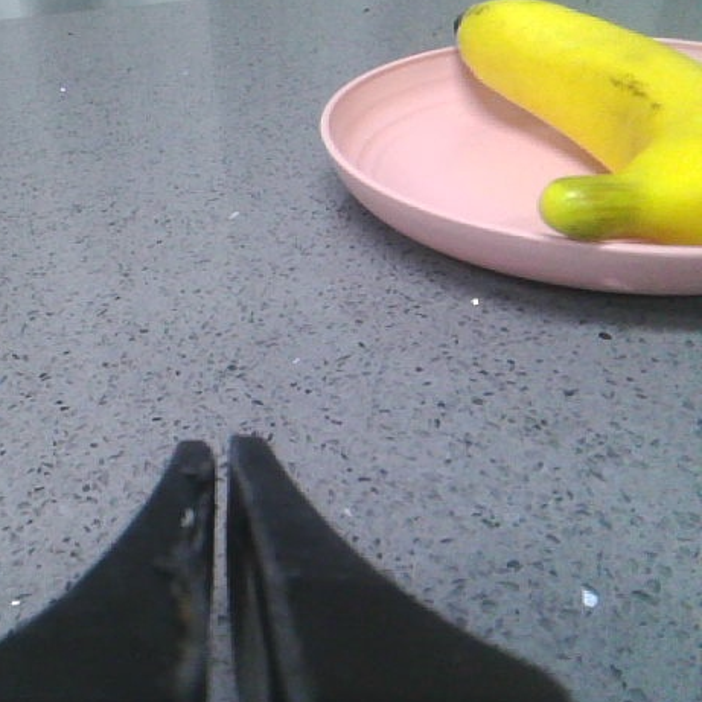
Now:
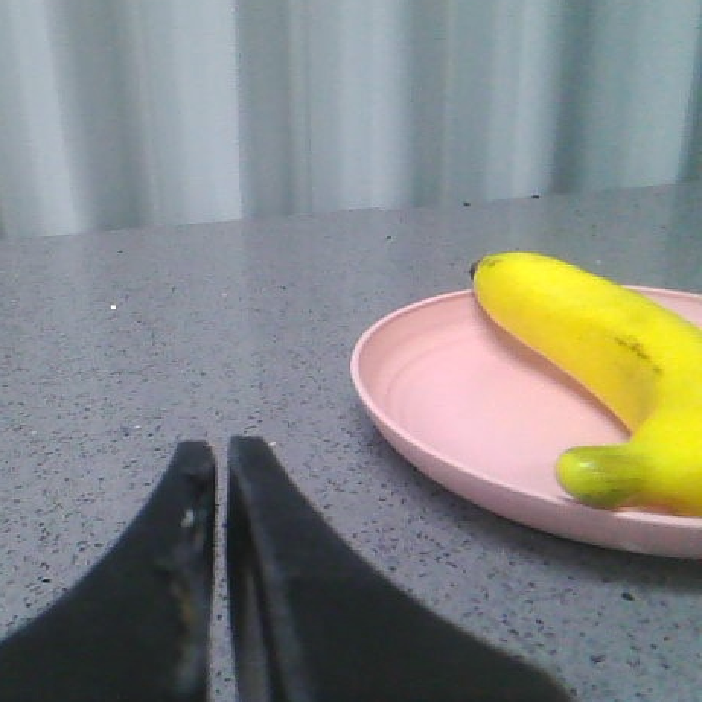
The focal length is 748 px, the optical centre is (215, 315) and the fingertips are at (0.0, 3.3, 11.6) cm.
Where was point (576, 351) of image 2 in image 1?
[567, 100]
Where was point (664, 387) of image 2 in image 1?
[662, 122]
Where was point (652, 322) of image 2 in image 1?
[651, 57]
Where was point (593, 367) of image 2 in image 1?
[584, 117]
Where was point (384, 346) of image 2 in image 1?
[358, 108]
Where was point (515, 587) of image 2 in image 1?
[487, 332]
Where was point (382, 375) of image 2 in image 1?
[356, 137]
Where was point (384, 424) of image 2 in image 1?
[355, 177]
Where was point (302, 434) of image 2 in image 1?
[267, 204]
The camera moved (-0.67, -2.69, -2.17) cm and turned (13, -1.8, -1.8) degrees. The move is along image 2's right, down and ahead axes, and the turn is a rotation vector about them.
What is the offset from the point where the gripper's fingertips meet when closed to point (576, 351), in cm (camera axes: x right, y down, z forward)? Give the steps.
Same point in image 1: (567, 100)
Lens distortion: small
Without the rotation = (567, 100) rotated by (-13, 1.8, 1.8) degrees = (587, 285)
Parallax in y = 285 - 351 = -66 px
Pixels from centre = 285 - 315 = -30 px
Depth = (focal length × move down - pixels from centre × move ahead) / parallax = (748 × (-2.69) - (-30) × (-2.17)) / (-66) = (-2012.12 - 65.1) / (-66) = -2077.22 / (-66) = 31.5 cm
Right of the camera ≈ 15.0 cm
Down from the camera ≈ 1.5 cm
Offset = (right, down, depth) - fingertips = (15.0, 1.5, 31.5) - (0.0, 3.3, 11.6) = (15.0, -1.8, 19.9) cm
Would closing now pinch that exact spot? no
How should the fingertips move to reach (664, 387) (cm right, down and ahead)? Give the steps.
Same point in image 1: (662, 122)
Lens distortion: small
Without the rotation = (662, 122) rotated by (-13, 1.8, 1.8) degrees = (684, 308)
Parallax in y = 308 - 387 = -79 px
Pixels from centre = 308 - 315 = -7 px
Depth = (focal length × move down - pixels from centre × move ahead) / parallax = (748 × (-2.69) - (-7) × (-2.17)) / (-79) = (-2012.12 - 15.19) / (-79) = -2027.31 / (-79) = 25.7 cm
Right of the camera ≈ 15.2 cm
Down from the camera ≈ 2.4 cm
Offset = (right, down, depth) - fingertips = (15.2, 2.4, 25.7) - (0.0, 3.3, 11.6) = (15.2, -0.9, 14.1) cm
Would closing now pinch that exact spot? no
